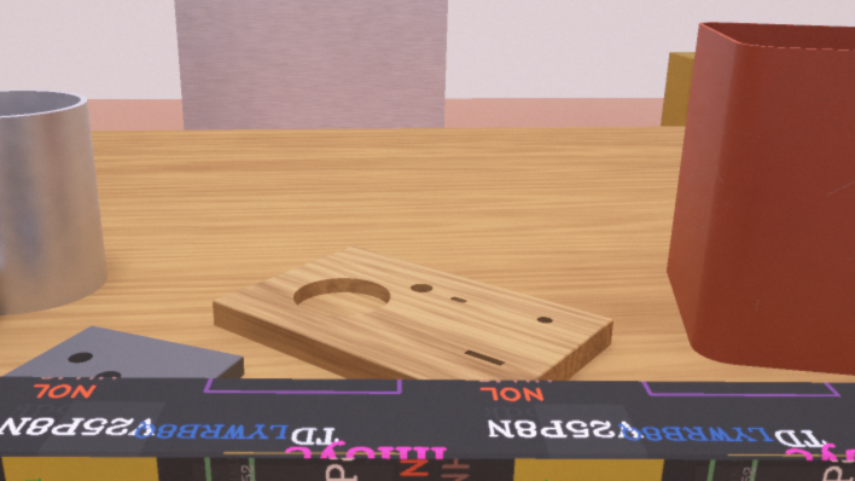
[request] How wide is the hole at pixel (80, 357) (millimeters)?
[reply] 10 millimeters
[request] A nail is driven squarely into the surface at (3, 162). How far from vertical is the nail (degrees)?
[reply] 90 deg
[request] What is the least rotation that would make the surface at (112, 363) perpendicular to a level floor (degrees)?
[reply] 90 deg
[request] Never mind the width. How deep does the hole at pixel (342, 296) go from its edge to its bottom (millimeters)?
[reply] 8 millimeters
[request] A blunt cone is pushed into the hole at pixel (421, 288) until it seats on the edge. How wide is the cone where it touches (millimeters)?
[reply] 11 millimeters
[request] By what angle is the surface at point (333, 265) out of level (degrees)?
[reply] 0 deg
